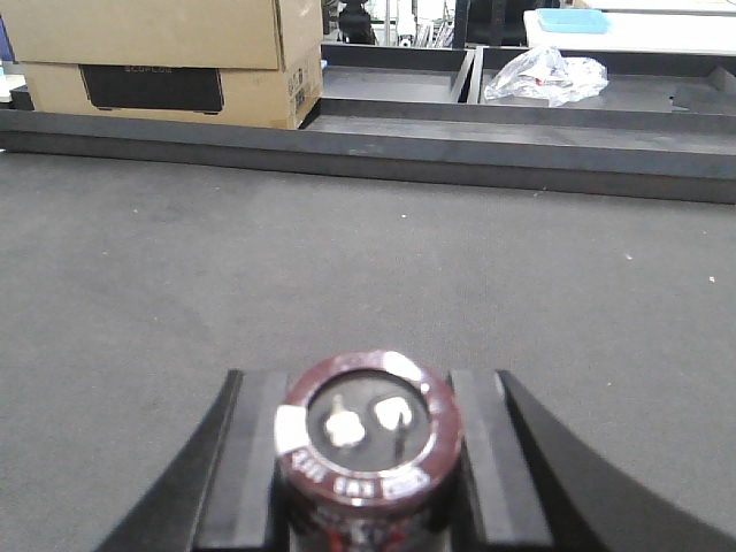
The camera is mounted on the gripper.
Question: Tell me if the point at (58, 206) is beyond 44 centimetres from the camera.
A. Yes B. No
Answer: A

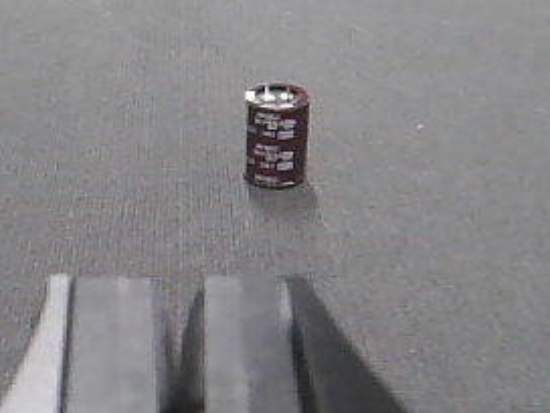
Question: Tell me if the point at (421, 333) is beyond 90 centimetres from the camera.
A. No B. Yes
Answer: A

